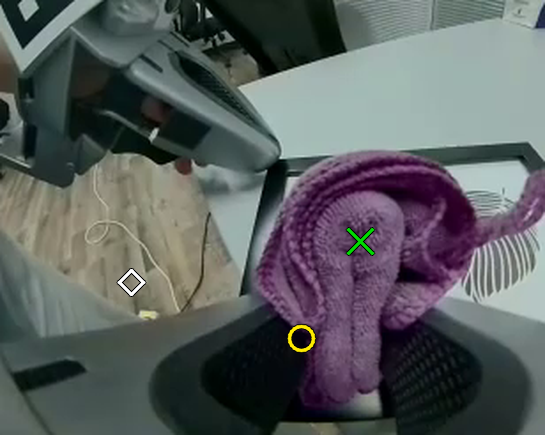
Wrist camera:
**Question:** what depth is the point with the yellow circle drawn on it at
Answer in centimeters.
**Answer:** 7.2

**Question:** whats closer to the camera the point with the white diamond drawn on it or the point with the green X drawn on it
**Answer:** point with the green X drawn on it

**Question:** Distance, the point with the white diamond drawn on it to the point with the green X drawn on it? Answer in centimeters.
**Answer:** 127.4

